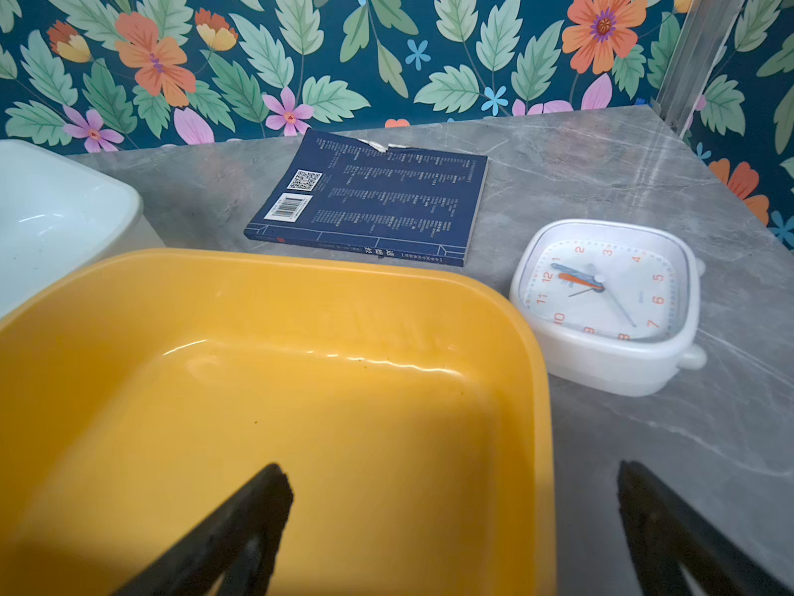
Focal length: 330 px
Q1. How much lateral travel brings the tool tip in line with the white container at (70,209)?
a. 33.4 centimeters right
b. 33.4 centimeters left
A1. b. 33.4 centimeters left

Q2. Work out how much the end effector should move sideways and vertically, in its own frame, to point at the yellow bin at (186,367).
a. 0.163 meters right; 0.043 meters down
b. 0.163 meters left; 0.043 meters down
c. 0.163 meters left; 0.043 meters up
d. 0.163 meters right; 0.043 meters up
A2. b. 0.163 meters left; 0.043 meters down

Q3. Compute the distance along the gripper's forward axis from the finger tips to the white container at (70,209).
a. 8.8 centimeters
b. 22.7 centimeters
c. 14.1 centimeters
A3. b. 22.7 centimeters

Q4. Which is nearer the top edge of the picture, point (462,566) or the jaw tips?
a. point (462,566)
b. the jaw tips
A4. b. the jaw tips

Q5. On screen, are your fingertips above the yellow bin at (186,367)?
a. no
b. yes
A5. a. no

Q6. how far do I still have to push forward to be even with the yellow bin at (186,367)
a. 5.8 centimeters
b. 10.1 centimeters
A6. b. 10.1 centimeters

